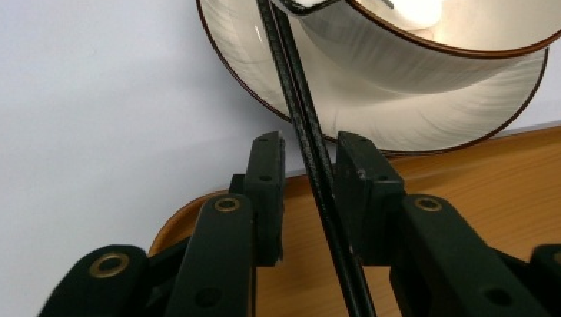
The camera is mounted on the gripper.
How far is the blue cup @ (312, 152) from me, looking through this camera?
not in view
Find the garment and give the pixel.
can't see any garment
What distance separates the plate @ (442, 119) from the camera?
approximately 15.2 centimetres
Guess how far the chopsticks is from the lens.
approximately 10.4 centimetres
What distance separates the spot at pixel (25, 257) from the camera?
approximately 12.5 centimetres
